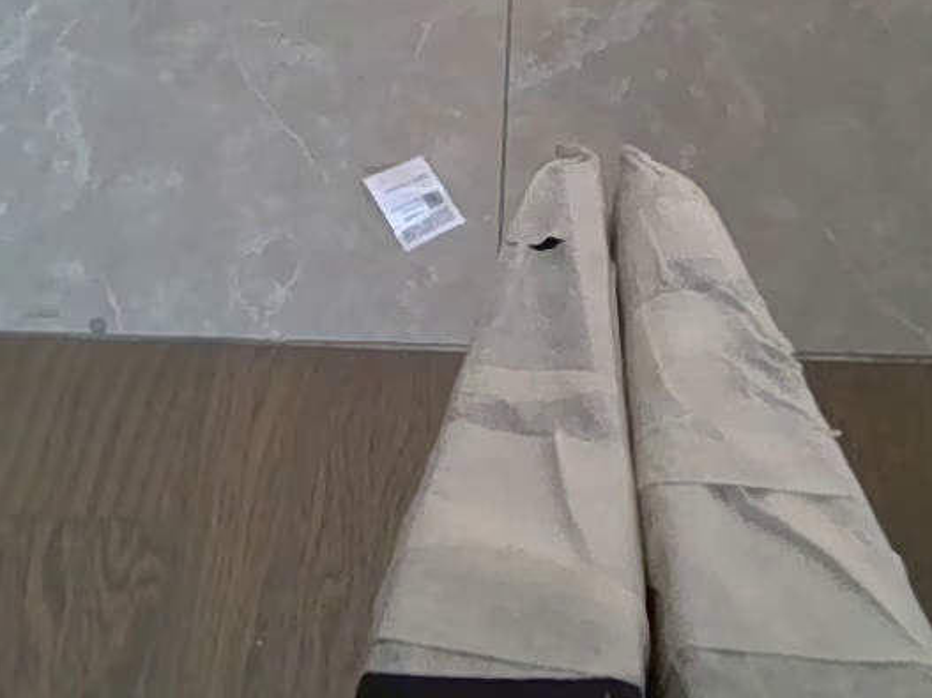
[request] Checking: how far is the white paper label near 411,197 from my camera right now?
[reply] 881 millimetres
